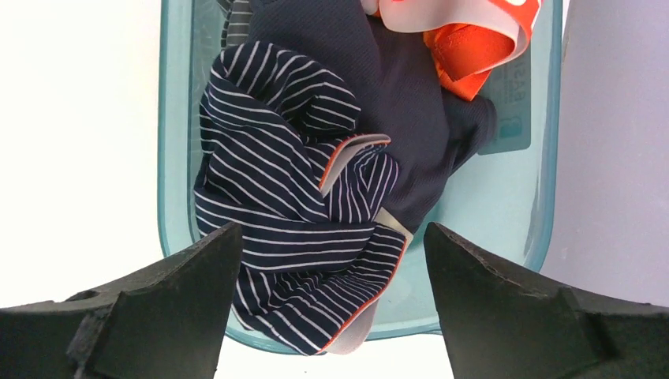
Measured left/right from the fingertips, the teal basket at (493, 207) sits 13.4 cm to the right.
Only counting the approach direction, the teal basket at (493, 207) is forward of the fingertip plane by 8.8 cm.
